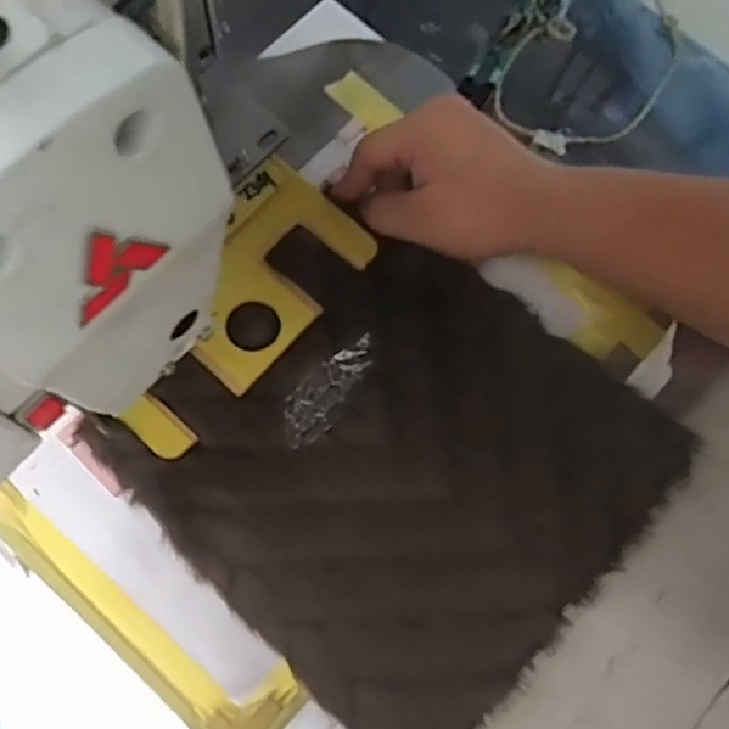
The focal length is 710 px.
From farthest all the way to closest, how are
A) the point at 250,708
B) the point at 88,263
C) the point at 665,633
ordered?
1. the point at 665,633
2. the point at 250,708
3. the point at 88,263

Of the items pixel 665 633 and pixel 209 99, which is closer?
pixel 665 633

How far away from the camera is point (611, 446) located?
0.415 m

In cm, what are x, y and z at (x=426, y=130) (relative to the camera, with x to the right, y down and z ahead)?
(3.2, -12.2, 38.3)

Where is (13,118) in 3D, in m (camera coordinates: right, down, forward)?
(-0.083, -0.058, 0.167)

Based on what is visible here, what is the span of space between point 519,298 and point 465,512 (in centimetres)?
13.9

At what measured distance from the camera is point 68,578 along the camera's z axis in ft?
1.229

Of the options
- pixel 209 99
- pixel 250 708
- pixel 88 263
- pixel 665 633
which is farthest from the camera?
pixel 209 99

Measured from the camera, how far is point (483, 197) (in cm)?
37.6

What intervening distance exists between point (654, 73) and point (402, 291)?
25.9 centimetres

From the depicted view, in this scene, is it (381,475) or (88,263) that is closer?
(88,263)

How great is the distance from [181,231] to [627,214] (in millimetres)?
278

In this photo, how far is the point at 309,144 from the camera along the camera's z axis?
18.53 inches

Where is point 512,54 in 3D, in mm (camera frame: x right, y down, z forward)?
(102, -213, 508)

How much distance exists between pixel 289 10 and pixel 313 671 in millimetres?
431

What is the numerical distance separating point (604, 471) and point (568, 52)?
11.48 inches

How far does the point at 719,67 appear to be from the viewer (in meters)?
0.504

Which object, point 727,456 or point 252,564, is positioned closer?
point 252,564

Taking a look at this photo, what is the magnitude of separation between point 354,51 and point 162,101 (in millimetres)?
342

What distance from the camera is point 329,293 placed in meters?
0.427

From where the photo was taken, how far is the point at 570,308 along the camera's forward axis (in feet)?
1.466

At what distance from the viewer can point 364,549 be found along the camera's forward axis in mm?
383

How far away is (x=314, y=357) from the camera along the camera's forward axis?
42.0 centimetres
